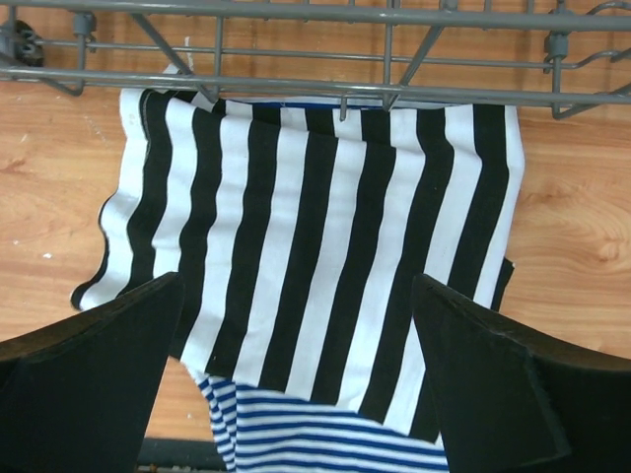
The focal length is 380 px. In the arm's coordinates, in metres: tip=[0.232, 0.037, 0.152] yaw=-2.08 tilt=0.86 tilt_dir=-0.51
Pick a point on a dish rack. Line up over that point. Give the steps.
Dish rack: pixel (23, 46)
Spot straight below the gripper: (303, 260)
Error right in the image ≈ -0.190 m
Error up in the image ≈ 0.145 m
Image right, in the arm's axes = (cos(yaw), sin(yaw)) = (cos(-2.08), sin(-2.08)) = (-0.487, -0.873)
Image up, in the arm's axes = (-sin(yaw), cos(yaw)) = (0.873, -0.487)
Move = error right × image right + error up × image up = -0.190 × (-0.487, -0.873) + 0.145 × (0.873, -0.487) = (0.219, 0.095) m
Goal = tip + move = (0.232, 0.037) + (0.219, 0.095) = (0.451, 0.132) m
Distance to move = √(0.219² + 0.095²) = 0.239 m
Already lined up (within 0.02 m)? 0.239 ≥ 0.02, so no
